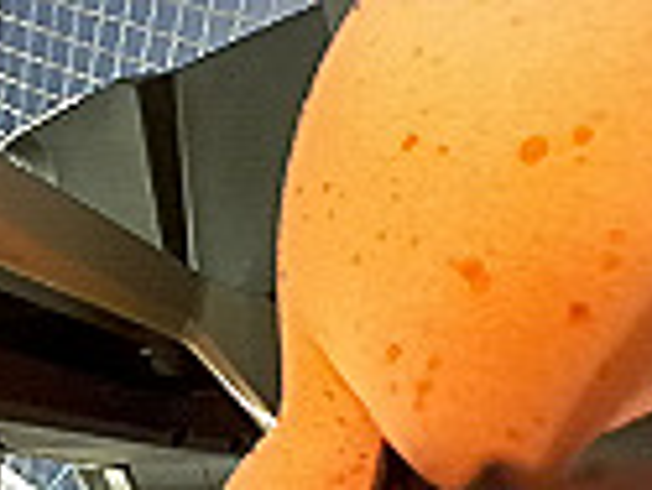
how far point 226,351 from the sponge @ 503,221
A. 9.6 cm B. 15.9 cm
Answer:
B.
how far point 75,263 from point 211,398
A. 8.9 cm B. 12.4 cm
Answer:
A.
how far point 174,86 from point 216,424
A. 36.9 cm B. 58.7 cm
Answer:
A.
